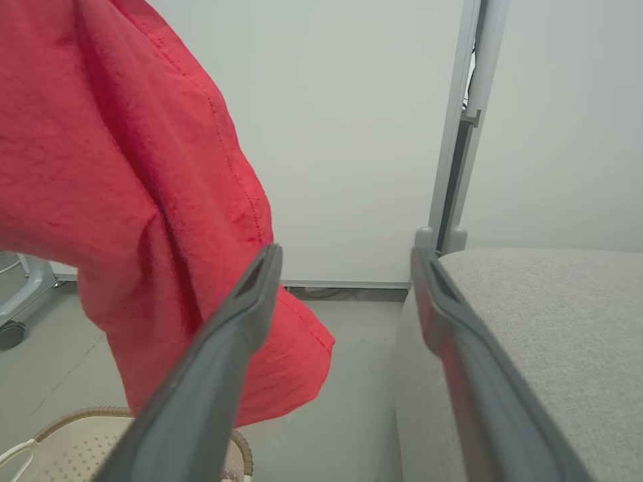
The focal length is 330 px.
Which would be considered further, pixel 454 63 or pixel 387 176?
pixel 387 176

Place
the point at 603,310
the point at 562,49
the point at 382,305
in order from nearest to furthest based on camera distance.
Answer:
the point at 603,310
the point at 562,49
the point at 382,305

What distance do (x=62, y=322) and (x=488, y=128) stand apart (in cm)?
108.5

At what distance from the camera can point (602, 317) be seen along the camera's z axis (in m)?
0.293

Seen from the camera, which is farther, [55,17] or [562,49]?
[562,49]

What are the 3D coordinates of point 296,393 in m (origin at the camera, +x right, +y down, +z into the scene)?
(-0.017, 0.103, 0.223)

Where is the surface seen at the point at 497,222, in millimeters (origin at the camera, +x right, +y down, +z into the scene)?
(409, -43, 726)

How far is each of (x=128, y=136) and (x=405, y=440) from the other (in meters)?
0.428

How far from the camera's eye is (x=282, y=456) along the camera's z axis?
1.804 feet

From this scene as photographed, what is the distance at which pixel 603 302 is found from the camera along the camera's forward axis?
31.2 centimetres

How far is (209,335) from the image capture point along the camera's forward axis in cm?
7.5

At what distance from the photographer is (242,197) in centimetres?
20.0

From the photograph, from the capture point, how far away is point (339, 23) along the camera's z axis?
0.568 meters

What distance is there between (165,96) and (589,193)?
0.846 metres

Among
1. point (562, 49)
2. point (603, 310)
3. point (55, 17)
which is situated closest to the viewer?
point (55, 17)

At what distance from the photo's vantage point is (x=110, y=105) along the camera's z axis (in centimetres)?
15.1

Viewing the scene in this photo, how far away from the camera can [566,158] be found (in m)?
0.643

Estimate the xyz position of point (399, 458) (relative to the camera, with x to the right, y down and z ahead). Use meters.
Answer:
(0.130, 0.364, 0.534)

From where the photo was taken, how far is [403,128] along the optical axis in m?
0.643

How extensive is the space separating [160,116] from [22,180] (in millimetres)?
60

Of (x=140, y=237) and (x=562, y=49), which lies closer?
(x=140, y=237)

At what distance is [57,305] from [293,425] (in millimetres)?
725

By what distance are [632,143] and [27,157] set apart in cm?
92.0
